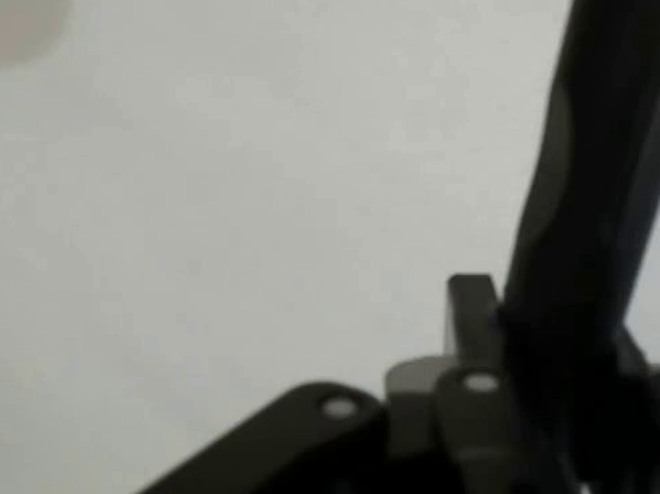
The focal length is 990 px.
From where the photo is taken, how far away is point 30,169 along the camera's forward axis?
36.2 cm

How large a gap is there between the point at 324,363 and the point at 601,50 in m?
0.254

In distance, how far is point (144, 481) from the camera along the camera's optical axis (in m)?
0.425

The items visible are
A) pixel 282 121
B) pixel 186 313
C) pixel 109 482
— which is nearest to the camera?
pixel 282 121

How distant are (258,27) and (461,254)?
95 millimetres

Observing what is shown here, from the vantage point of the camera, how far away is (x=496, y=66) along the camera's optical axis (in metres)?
0.281

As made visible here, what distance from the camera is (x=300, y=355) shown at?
0.359 meters

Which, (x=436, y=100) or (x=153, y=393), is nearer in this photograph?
(x=436, y=100)

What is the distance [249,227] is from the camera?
339mm

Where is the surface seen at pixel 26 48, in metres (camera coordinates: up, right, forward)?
(0.067, -0.103, 0.336)

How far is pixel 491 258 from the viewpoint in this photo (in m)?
0.310

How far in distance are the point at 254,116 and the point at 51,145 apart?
8.4 cm

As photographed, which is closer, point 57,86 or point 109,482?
point 57,86

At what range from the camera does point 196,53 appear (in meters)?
0.313

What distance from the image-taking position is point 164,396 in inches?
15.58

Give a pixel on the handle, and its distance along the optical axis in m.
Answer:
(647, 23), 0.109 m

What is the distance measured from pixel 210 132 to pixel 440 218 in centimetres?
8.1

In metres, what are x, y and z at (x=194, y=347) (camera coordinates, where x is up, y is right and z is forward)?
(-0.038, -0.052, 0.376)
